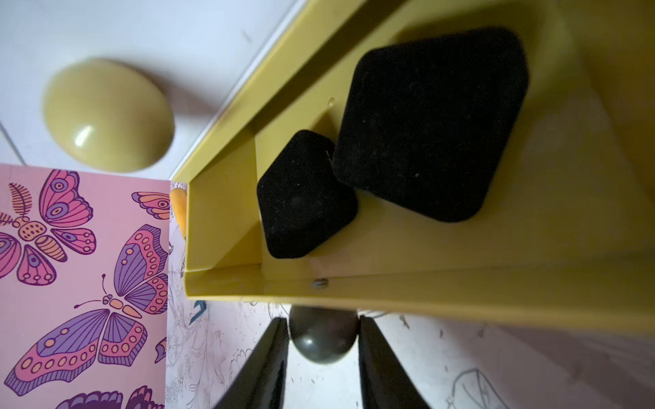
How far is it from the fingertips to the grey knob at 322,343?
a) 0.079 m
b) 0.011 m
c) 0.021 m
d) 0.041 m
b
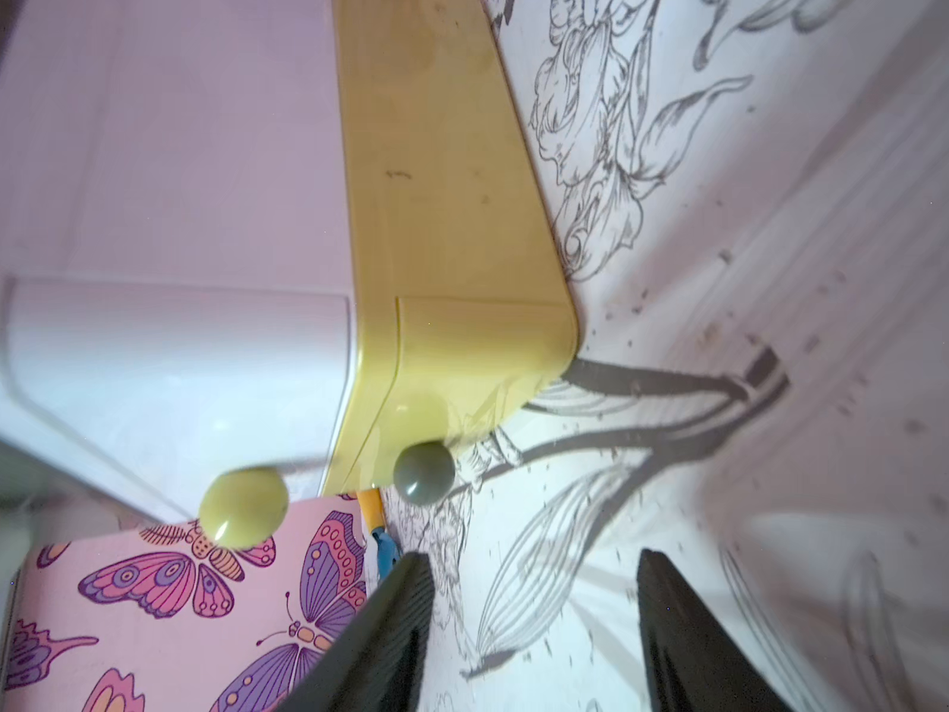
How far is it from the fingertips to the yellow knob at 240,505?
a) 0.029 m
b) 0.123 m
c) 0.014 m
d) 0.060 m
b
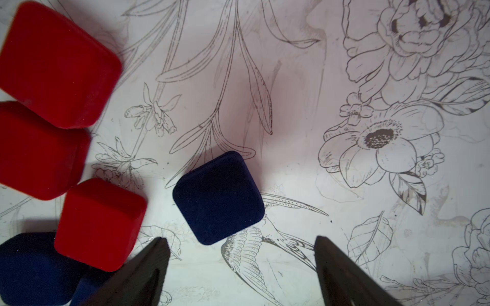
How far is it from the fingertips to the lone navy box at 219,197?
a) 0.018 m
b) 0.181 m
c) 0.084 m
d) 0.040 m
d
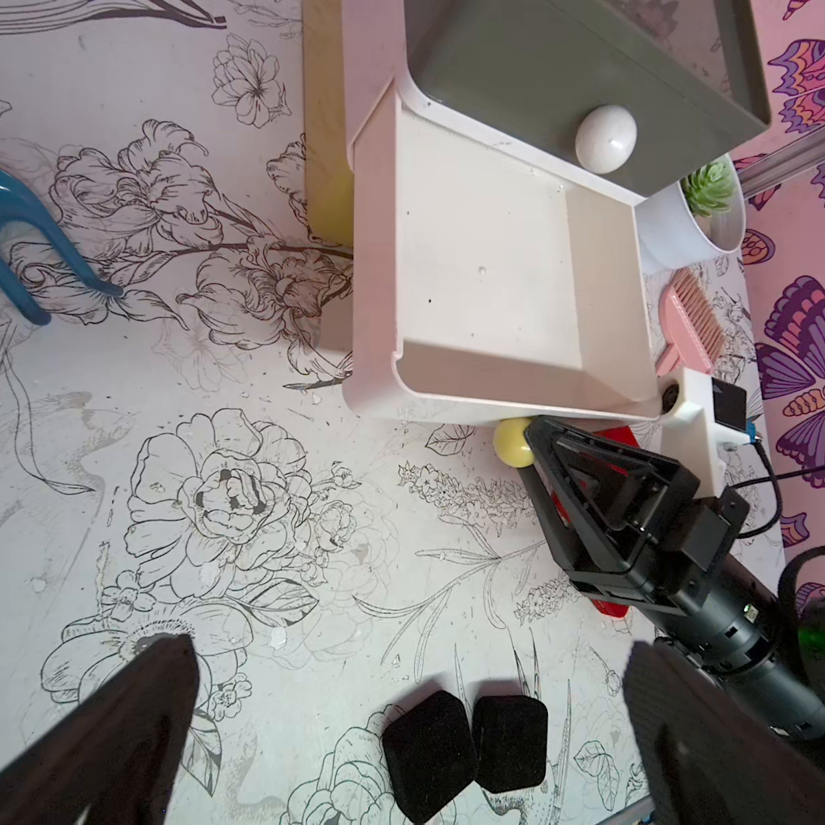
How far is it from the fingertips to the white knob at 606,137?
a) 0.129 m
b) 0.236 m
b
